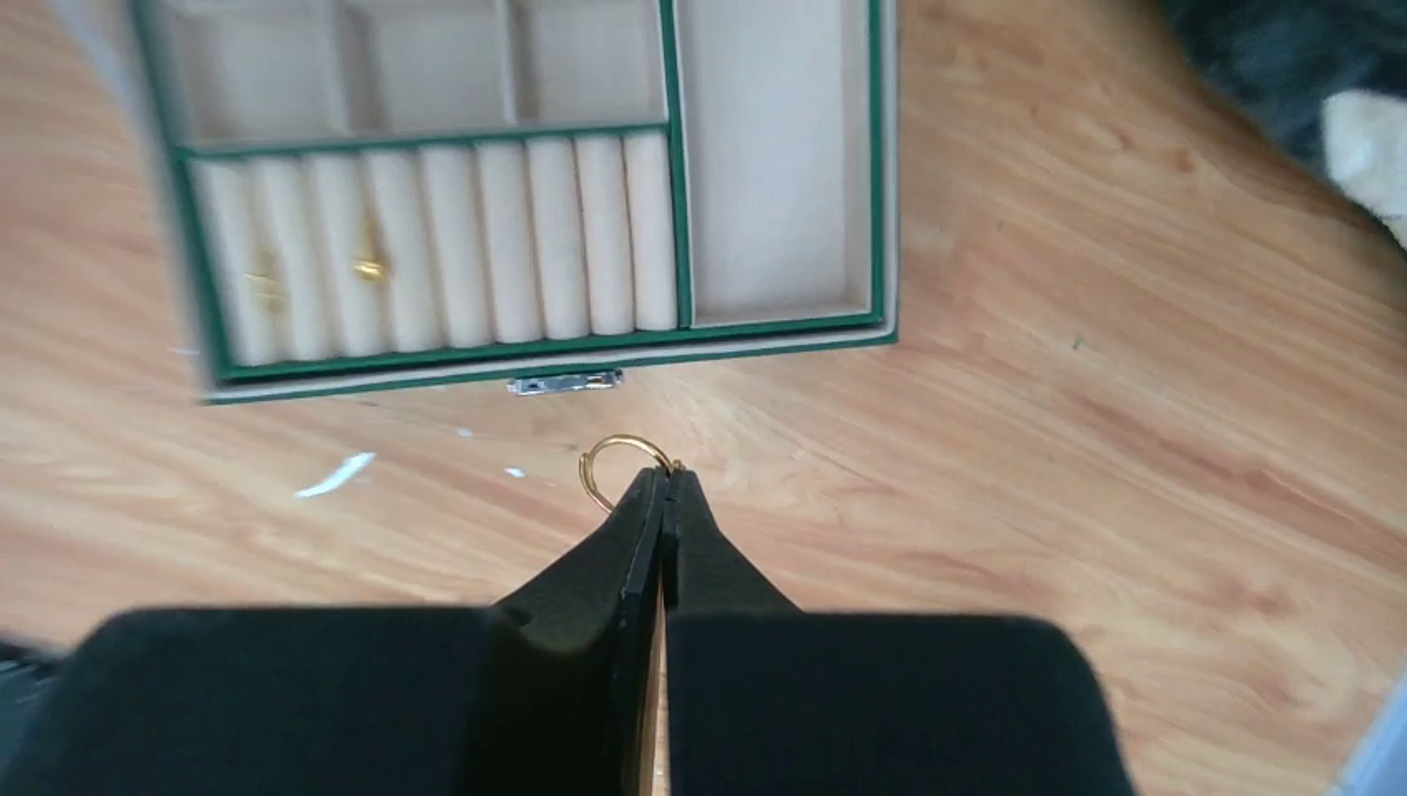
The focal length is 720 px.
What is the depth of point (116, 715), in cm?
3.1
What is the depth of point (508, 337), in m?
0.23
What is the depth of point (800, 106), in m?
0.24
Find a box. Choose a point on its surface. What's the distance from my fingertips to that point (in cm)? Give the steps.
Where the fingertips would meet: pixel (668, 487), depth ≈ 14.9 cm
Box: pixel (540, 191), depth ≈ 22.5 cm
Forward = object depth − fingertip depth = 22.5 − 14.9 = 7.6 cm
Right of the fingertips ≈ -4.4 cm
Down from the fingertips ≈ -8.3 cm
Distance = √(forward² + right² + down²) = √(7.6² + (-4.4)² + (-8.3)²) = 12.1 cm
